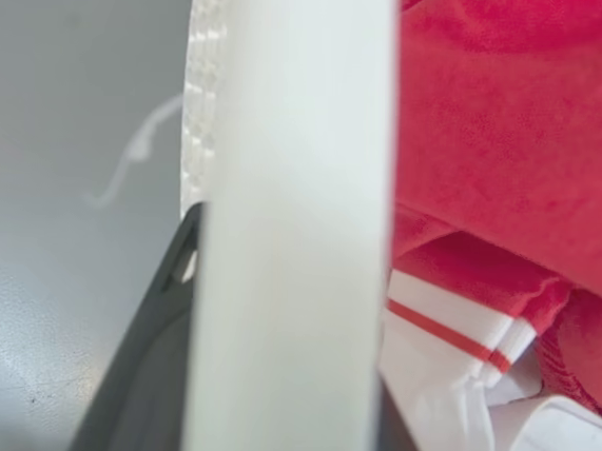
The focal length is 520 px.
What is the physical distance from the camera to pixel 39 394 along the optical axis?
203mm

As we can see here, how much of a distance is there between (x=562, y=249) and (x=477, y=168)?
2.5 cm

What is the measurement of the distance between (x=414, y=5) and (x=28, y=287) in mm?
162

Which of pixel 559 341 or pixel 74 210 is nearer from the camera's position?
pixel 559 341

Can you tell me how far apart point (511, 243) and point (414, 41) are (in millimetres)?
56

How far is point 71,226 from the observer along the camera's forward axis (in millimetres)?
182

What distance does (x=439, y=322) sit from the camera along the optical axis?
0.134 m

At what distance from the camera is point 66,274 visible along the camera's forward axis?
0.616 ft

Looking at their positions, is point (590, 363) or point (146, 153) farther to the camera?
point (146, 153)

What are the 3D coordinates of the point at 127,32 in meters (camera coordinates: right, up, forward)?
(-0.059, 0.066, 0.166)

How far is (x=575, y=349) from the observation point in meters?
0.143

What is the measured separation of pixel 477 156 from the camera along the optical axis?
125mm

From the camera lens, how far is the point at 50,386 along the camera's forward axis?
204mm

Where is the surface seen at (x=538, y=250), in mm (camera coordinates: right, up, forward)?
(52, -5, 123)

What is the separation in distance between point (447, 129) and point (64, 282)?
0.146 meters

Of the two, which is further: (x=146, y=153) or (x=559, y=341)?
(x=146, y=153)

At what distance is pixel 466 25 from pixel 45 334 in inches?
7.05

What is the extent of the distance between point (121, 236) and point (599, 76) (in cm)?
15.6

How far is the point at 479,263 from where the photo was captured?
0.133 meters

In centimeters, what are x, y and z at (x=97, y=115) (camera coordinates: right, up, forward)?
(-7.1, 3.9, 17.1)

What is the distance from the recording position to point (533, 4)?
0.131m
